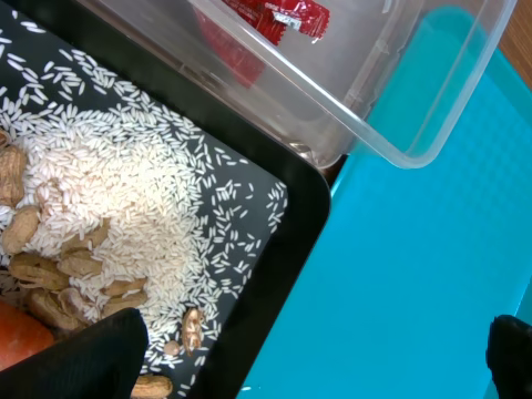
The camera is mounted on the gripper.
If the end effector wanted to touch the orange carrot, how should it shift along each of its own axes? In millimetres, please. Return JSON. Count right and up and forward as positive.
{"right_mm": -140, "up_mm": -53, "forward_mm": 46}
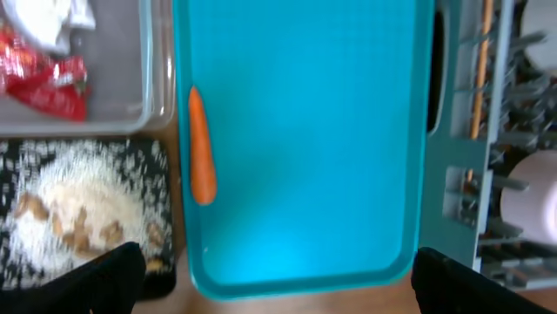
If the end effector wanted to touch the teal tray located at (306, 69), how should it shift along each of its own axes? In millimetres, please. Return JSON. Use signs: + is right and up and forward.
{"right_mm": 33, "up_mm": 18, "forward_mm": 282}
